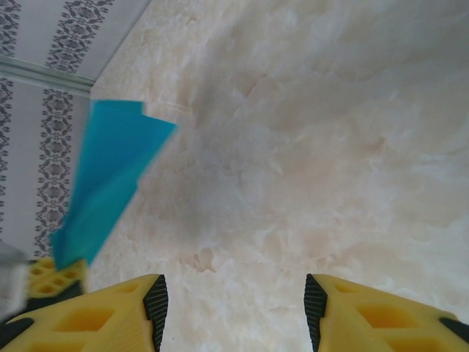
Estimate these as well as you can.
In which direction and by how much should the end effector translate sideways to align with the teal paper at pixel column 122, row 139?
8.8 centimeters to the left

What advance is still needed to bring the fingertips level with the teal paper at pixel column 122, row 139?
14.9 centimeters

